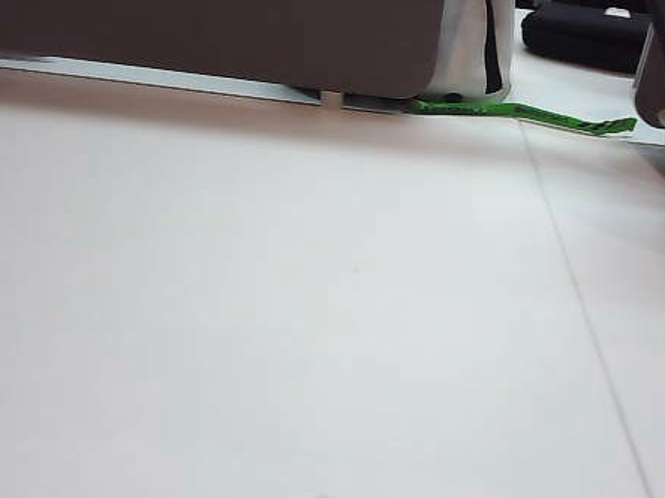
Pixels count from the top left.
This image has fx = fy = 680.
I'd like the distance from the camera to point (x=8, y=111). Measure in centimeters. Roughly is fine. 63 centimeters
What's the range from the camera to point (x=328, y=84)? Measure in centimeters. Roughly is fine. 68 centimeters
Let me know the depth of point (x=149, y=88). Measure in centimeters. Roughly is fine. 71 centimeters
farther from camera: point (x=15, y=455) or point (x=237, y=147)? Point (x=237, y=147)
Between point (x=93, y=84) and point (x=589, y=259), what's closest to the camera? Point (x=589, y=259)
